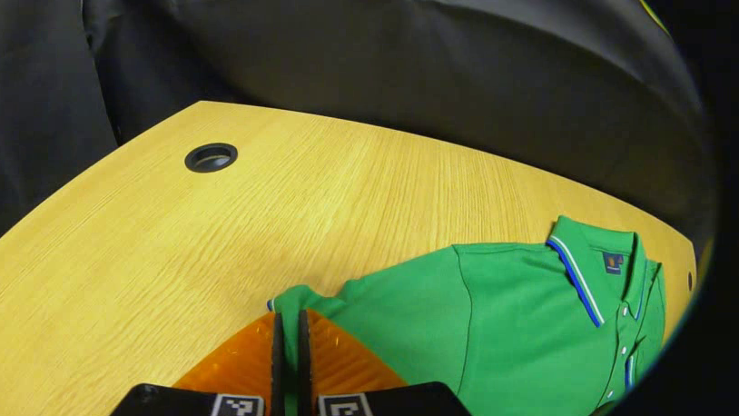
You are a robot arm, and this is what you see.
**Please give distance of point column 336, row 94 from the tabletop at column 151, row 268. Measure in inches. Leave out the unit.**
12

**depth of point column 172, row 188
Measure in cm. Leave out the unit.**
20

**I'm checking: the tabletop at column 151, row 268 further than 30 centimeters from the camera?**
nope

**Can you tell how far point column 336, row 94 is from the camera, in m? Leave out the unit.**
0.33

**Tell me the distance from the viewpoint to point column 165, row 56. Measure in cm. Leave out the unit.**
31

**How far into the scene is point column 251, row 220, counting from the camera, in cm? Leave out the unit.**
19

